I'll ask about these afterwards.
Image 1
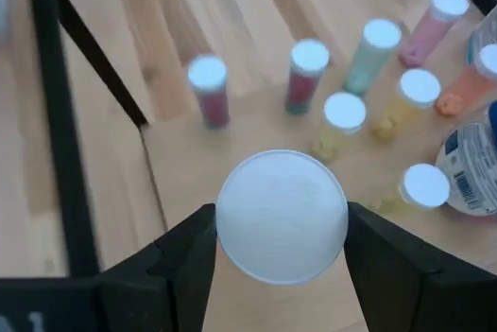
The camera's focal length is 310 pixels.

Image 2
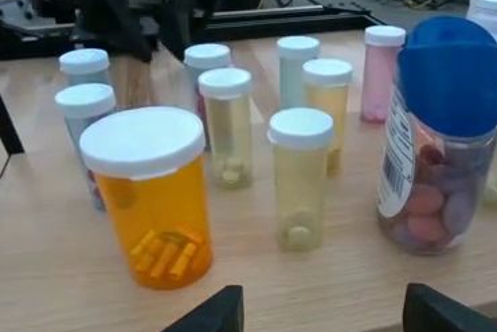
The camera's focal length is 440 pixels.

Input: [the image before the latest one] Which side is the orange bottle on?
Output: Right
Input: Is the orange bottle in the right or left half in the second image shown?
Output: Left
